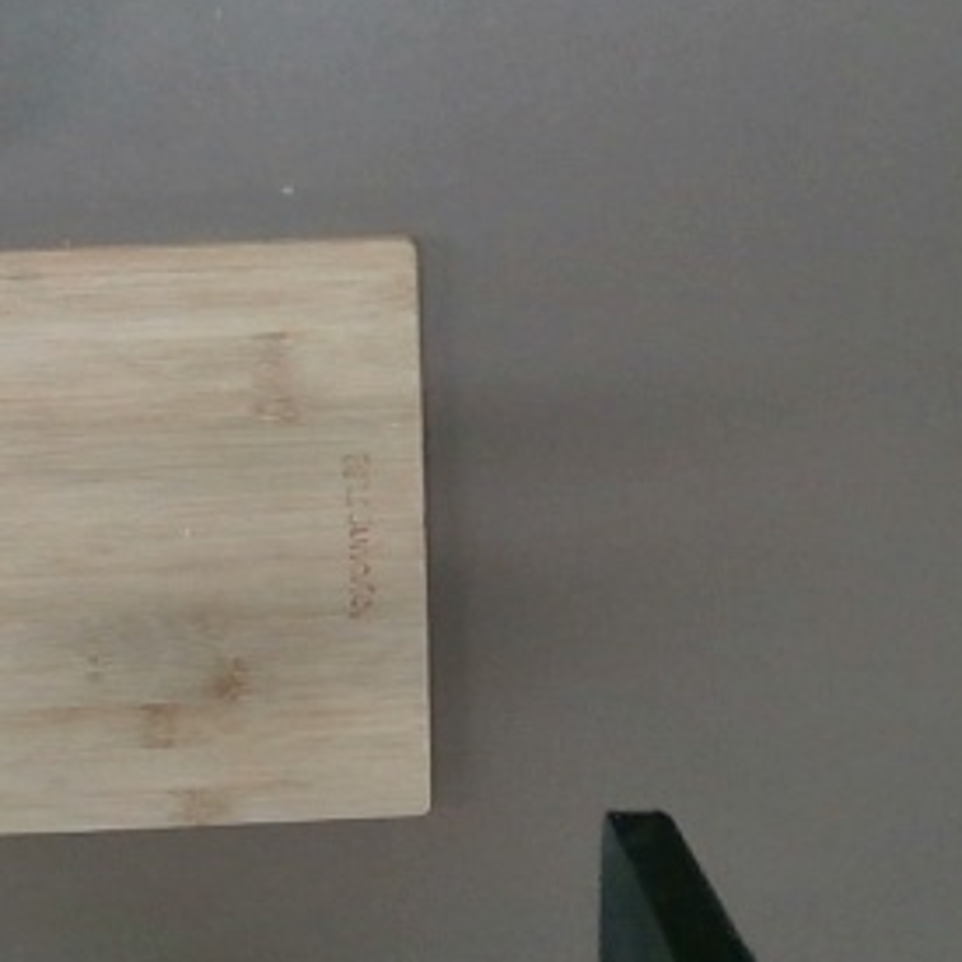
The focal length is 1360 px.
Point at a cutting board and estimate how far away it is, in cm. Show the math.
Position in the image: (145, 515)
Endpoints: (5, 256), (27, 829)
Size in pixels = sqrt((27 - 5)**2 + (829 - 256)**2) = 573 px
Actual size ~ 23.5 cm
Depth = focal length * actual size / size in pixels = 1360 * 23.5 / 573 = 55.8 cm
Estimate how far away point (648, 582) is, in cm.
55.9
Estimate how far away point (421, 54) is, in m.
0.529
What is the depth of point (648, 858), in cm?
13.5
